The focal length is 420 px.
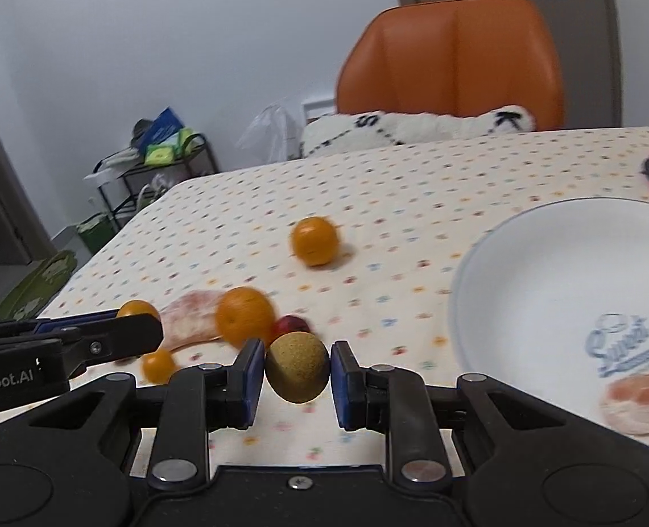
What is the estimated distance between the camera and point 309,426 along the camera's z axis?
0.218 meters

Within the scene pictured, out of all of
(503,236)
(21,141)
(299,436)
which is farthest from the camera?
(21,141)

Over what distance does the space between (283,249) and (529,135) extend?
0.331 meters

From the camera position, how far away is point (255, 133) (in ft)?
5.198

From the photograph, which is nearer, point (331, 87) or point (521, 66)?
point (521, 66)

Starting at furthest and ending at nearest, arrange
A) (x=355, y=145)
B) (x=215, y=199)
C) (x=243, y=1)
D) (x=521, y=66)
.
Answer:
(x=243, y=1) > (x=355, y=145) > (x=521, y=66) > (x=215, y=199)

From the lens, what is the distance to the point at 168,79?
5.835 feet

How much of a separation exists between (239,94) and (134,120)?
0.627m

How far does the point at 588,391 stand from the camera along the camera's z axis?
0.180 meters

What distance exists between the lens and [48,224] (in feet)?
7.974

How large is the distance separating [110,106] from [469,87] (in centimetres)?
190.2

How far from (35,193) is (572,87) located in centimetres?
306.5

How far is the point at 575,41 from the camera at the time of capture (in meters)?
1.287

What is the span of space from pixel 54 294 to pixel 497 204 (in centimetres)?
233.0

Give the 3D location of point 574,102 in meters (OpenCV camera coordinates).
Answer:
(1.045, -0.651, 1.443)

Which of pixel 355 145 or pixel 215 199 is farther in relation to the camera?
pixel 355 145

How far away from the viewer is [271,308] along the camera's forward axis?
0.880 feet

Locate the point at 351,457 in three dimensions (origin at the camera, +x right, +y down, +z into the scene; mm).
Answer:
(14, 97, 197)

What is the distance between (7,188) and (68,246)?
59.3 cm

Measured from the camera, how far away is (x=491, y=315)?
22.4 centimetres

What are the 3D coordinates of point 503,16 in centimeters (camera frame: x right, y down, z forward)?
(32.9, -43.9, 62.2)

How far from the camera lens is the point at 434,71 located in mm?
759

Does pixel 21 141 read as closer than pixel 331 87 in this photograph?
No
